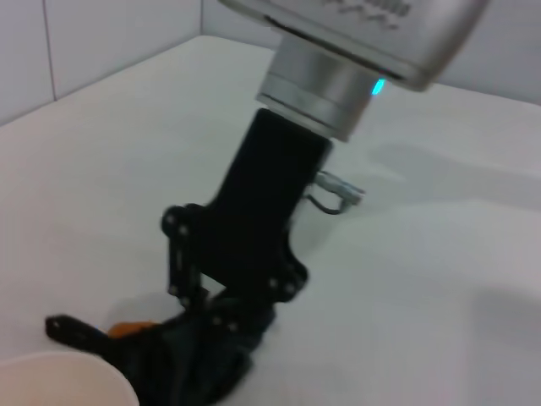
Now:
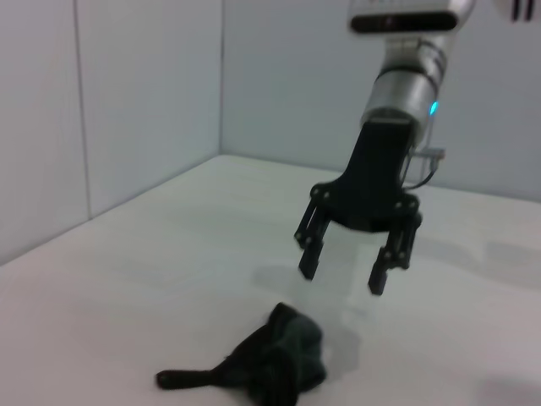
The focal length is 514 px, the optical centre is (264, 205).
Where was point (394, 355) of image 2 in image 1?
[380, 261]
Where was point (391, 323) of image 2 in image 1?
[379, 227]
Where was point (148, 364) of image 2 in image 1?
[119, 263]
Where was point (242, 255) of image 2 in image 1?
[223, 149]
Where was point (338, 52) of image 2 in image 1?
out of view
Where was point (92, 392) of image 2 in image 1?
[57, 290]
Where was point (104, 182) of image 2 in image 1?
[69, 58]
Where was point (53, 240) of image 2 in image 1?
[13, 122]
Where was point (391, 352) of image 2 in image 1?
[378, 257]
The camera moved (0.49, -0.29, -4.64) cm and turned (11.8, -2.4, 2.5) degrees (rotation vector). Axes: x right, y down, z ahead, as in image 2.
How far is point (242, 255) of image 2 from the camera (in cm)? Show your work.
Match in image 1: (223, 149)
Lens distortion: small
Corrected for the turn = (223, 149) rotated by (-11.8, 2.4, -2.5) degrees = (245, 257)
Parallax in x = 245 - 242 = 3 px, too small to triangulate
Depth by eye ~ 61.5 cm
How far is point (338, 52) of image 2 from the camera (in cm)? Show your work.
Match in image 1: out of view, so can't triangulate
Depth by eye ~ 87.6 cm
